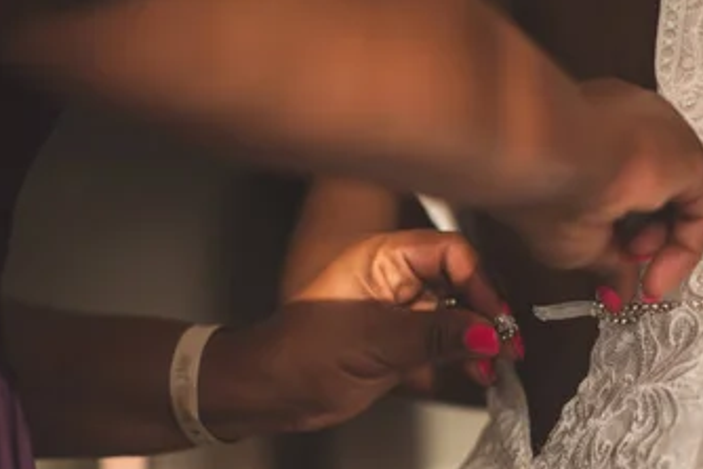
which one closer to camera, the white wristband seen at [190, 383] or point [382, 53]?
point [382, 53]
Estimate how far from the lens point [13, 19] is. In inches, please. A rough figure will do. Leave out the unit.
26
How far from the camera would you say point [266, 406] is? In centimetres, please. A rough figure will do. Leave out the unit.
95
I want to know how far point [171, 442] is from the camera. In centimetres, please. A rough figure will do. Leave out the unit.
93
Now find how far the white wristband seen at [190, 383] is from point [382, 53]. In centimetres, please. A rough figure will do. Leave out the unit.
32
